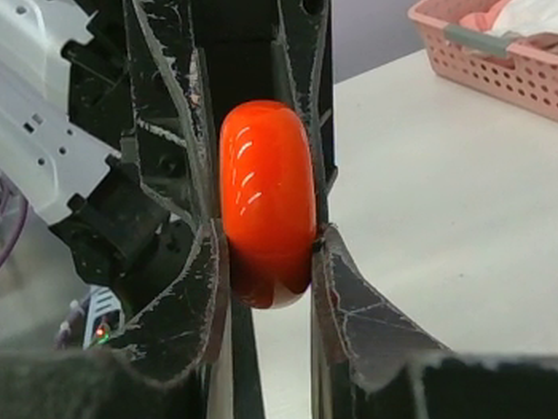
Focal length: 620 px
Judging by eye, the point at (392, 29) is 78 cm from the camera.
Seen from the camera, the point at (526, 39) lies at a depth of 55 cm.
A straight line from the point at (270, 314) to the point at (204, 94) would be 38 cm long.
Of the two, the point at (204, 94) and the point at (120, 27), the one nearest the camera is the point at (204, 94).
The point at (220, 290) lies at a distance from the point at (120, 27) of about 25 cm.
From where the picture was taken, the point at (270, 314) is about 54 cm away.
The distance between the camera and the point at (345, 72) comes out to 81 cm.
